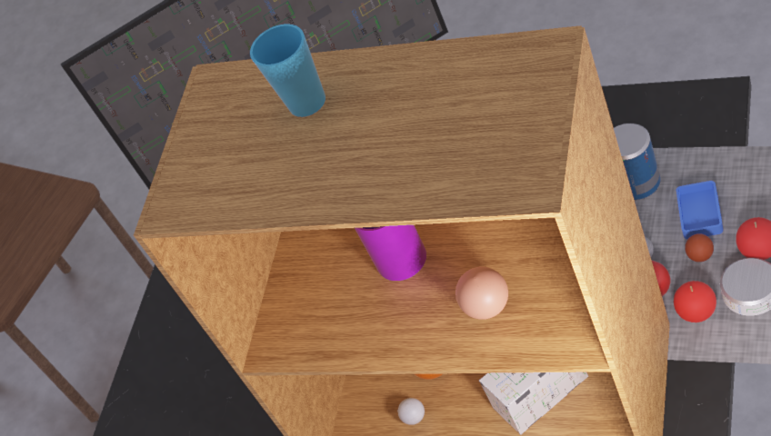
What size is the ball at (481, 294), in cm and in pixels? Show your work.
True size ≈ 6.5 cm
Edge pixels: (481, 267), (481, 319)
Apparent size = 319 − 267 = 52 px
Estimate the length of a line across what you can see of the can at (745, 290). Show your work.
True size ≈ 8.7 cm
Edge pixels: (745, 258), (745, 315)
Apparent size = 315 − 258 = 57 px
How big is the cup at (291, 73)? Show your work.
True size ≈ 11.0 cm
Edge pixels: (269, 29), (311, 114)
Apparent size = √((311 − 269)² + (114 − 29)²) = 95 px
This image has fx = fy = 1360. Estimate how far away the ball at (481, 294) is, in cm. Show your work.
Distance = focal length × true size / apparent size = 1360 × 6.5 / 52 = 170.0 cm
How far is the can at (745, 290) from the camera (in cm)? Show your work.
Distance = focal length × true size / apparent size = 1360 × 8.7 / 57 = 207.6 cm
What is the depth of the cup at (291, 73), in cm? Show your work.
Distance = focal length × true size / apparent size = 1360 × 11.0 / 95 = 157.5 cm
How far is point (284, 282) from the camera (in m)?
1.883
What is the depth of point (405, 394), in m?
2.083
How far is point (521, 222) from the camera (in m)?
1.817
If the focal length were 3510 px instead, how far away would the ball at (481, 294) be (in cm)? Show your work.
Distance = focal length × true size / apparent size = 3510 × 6.5 / 52 = 438.8 cm
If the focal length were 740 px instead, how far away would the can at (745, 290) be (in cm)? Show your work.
Distance = focal length × true size / apparent size = 740 × 8.7 / 57 = 112.9 cm
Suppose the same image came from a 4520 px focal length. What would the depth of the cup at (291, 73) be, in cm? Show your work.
Distance = focal length × true size / apparent size = 4520 × 11.0 / 95 = 523.4 cm
